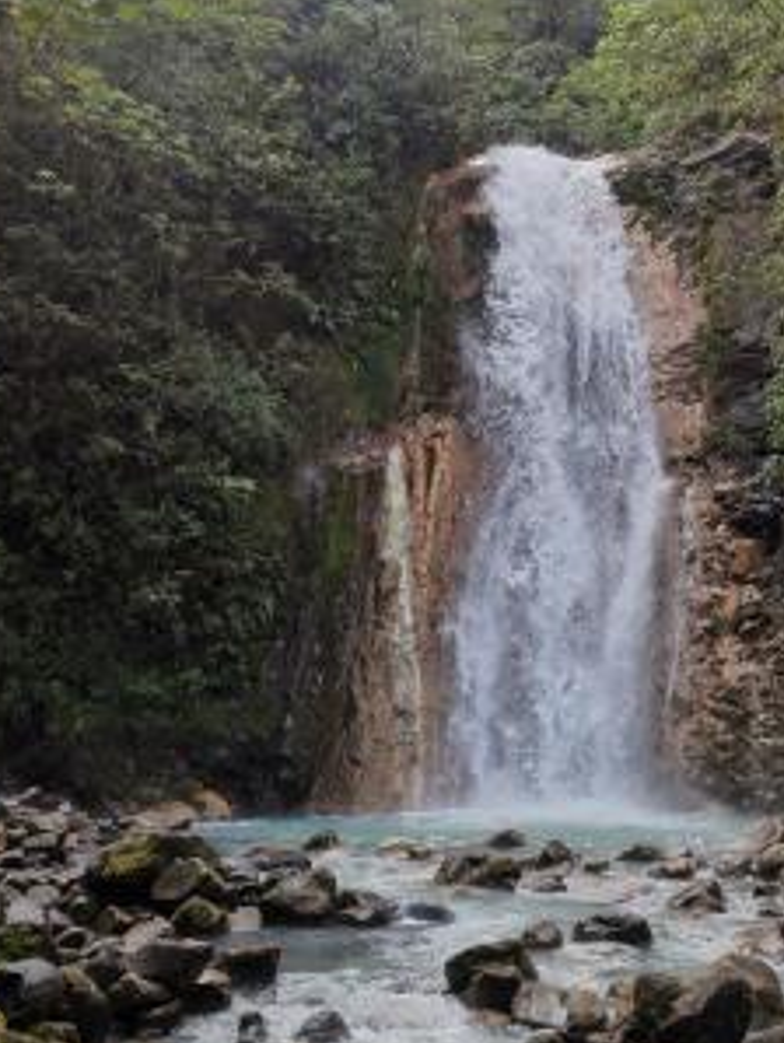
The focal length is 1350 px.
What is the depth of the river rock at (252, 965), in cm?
636.7
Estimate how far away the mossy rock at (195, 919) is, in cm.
715.6
